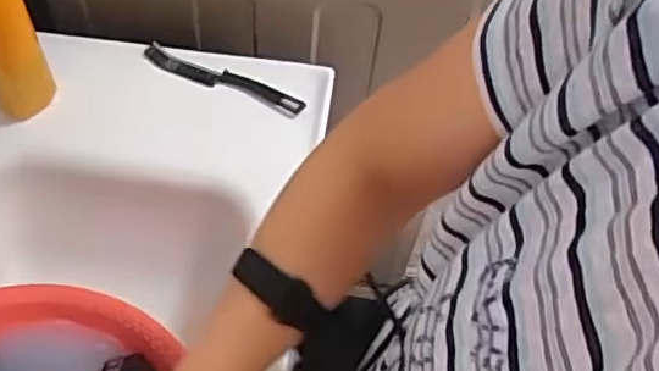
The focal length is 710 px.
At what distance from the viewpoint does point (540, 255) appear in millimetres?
286

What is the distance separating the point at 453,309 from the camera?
1.049 feet

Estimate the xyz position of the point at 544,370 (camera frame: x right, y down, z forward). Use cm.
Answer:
(7.4, 6.5, 26.8)

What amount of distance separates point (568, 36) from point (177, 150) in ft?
1.850

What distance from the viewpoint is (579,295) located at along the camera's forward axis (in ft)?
0.862

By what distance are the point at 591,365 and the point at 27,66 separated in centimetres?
64.6

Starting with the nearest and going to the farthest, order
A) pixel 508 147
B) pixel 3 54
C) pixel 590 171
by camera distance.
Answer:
1. pixel 590 171
2. pixel 508 147
3. pixel 3 54

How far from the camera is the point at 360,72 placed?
36.78 inches

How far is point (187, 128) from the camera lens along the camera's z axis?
81.0 centimetres

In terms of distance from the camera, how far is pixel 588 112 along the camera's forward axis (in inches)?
10.94

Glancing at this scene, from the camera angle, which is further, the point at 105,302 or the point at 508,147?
the point at 105,302

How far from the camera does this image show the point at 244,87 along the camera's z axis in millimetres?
828

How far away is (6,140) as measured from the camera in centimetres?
77.8

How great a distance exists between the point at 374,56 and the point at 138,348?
463mm

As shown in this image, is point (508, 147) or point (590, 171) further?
point (508, 147)

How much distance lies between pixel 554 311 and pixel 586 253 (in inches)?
0.95

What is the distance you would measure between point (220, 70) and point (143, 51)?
4.04 inches

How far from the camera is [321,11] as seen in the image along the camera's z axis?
87.7 centimetres

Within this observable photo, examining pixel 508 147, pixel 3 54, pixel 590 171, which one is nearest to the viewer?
pixel 590 171

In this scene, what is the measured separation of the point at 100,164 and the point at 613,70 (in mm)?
630

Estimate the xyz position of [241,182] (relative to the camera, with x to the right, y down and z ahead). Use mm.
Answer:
(-99, -3, 782)

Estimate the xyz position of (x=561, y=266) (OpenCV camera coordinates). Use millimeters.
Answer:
(81, 29, 271)
